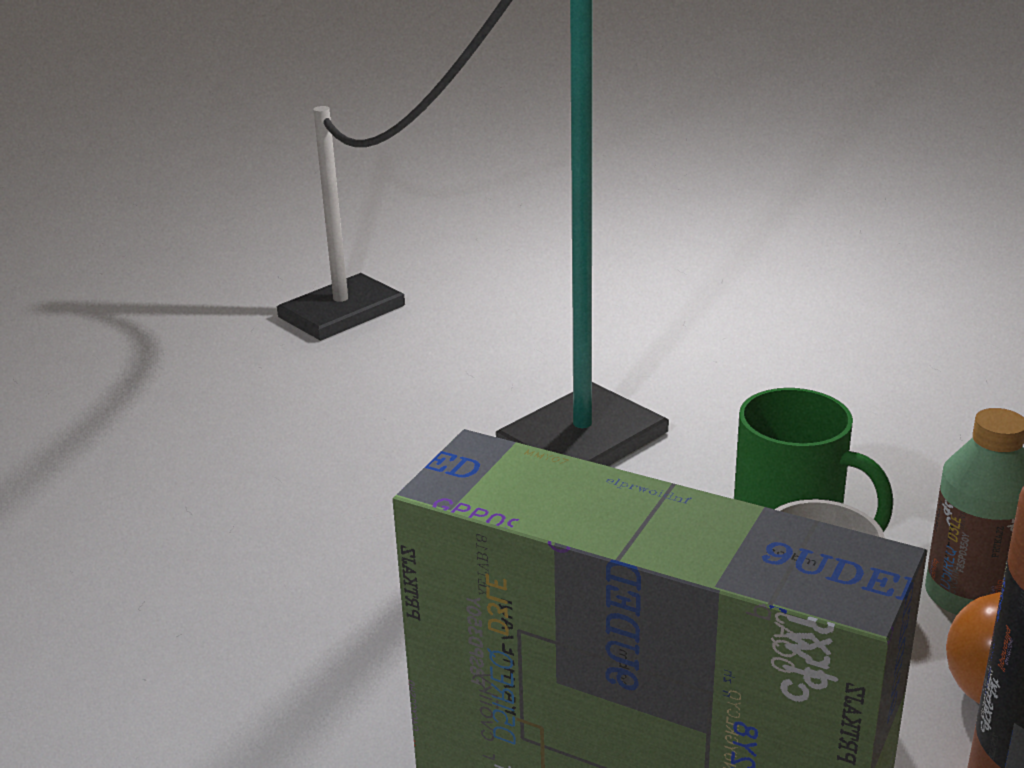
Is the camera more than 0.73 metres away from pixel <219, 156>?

Yep.

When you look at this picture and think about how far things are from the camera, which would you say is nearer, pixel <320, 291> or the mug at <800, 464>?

The mug at <800, 464>.

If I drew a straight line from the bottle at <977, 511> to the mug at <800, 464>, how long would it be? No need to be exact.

0.1 metres.

